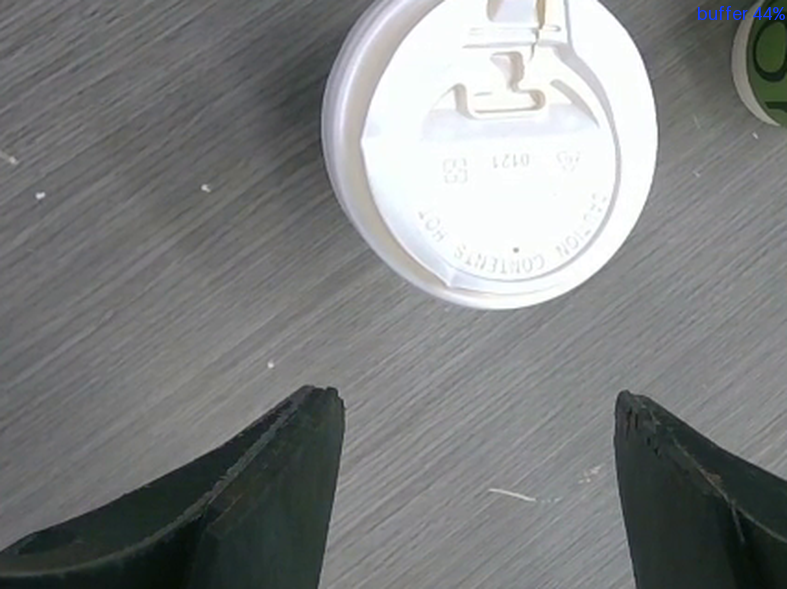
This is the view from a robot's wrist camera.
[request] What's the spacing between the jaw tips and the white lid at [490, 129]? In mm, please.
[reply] 71 mm
